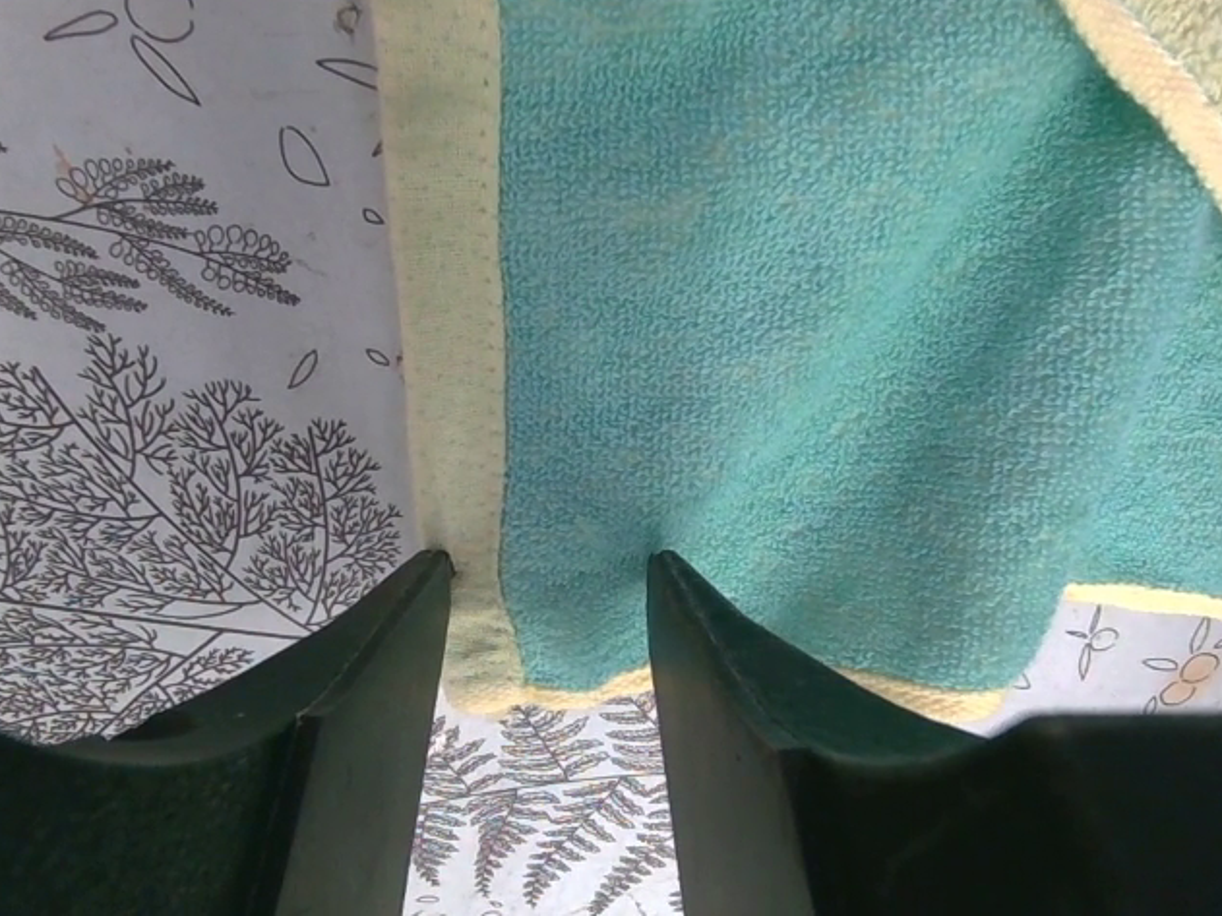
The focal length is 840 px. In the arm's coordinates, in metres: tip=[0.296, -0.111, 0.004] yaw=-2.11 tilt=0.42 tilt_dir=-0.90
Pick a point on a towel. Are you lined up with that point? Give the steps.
Towel: at (860, 334)
Spot straight below the gripper: (542, 557)
Error right in the image: about 0.055 m
Error up in the image: about 0.040 m
Image right, in the arm's axes = (cos(yaw), sin(yaw)) = (cos(-2.11), sin(-2.11)) = (-0.513, -0.858)
Image up, in the arm's axes = (-sin(yaw), cos(yaw)) = (0.858, -0.513)
Move = error right * image right + error up * image up = 0.055 * (-0.513, -0.858) + 0.040 * (0.858, -0.513) = (0.006, -0.068) m
Goal = tip + move = (0.296, -0.111) + (0.006, -0.068) = (0.302, -0.179) m
Length of the move = sqrt(0.006^2 + (-0.068)^2) = 0.068 m
Lined up (within 0.02 m)? 0.068 >= 0.02, so no
